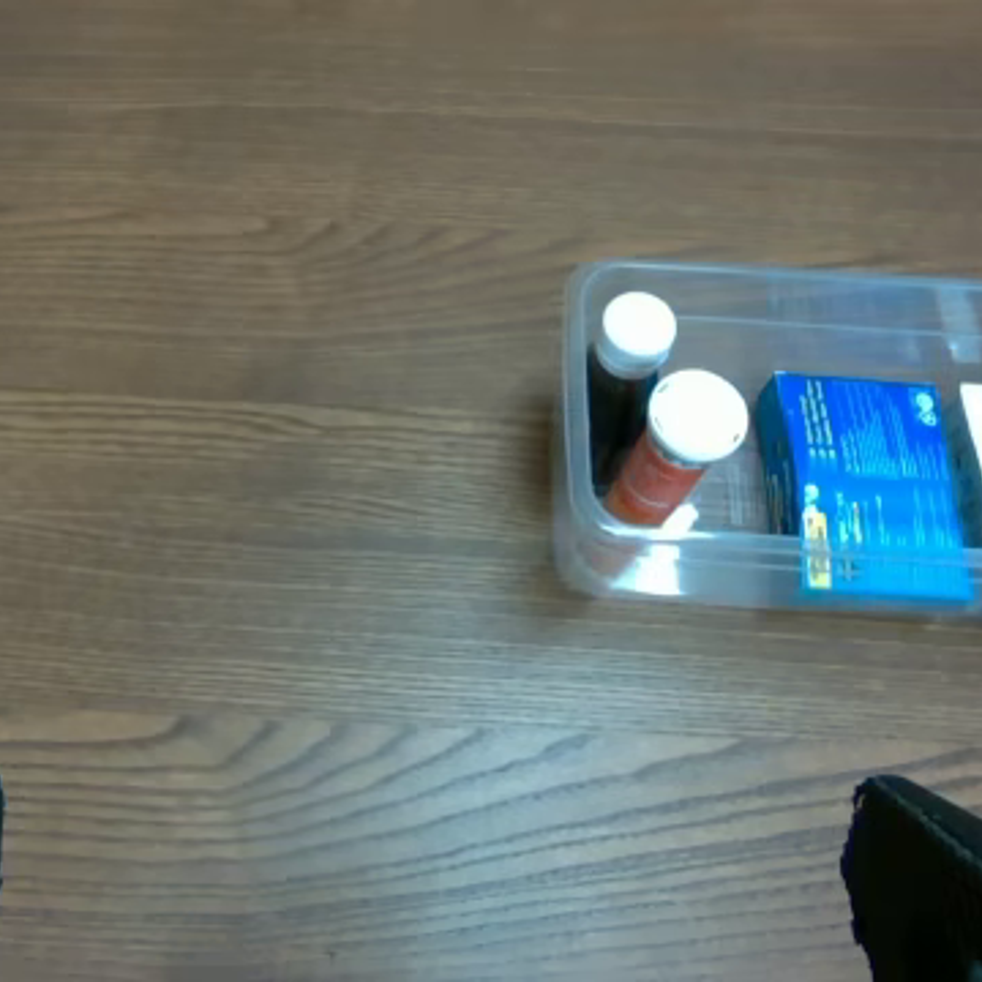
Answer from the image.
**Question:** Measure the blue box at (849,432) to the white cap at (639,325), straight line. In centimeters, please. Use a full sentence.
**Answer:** The distance from the blue box at (849,432) to the white cap at (639,325) is 14.7 centimeters.

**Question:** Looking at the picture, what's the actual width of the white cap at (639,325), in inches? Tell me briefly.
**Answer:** The white cap at (639,325) measures 1.1 inches across.

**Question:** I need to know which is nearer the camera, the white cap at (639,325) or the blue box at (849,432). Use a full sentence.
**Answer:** Between the blue box at (849,432) and the white cap at (639,325), the nearer to the camera turns out to be the white cap.

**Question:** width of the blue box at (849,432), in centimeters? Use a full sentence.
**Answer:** A gripper closing on the blue box at (849,432) needs an opening of about 8.4 centimeters.

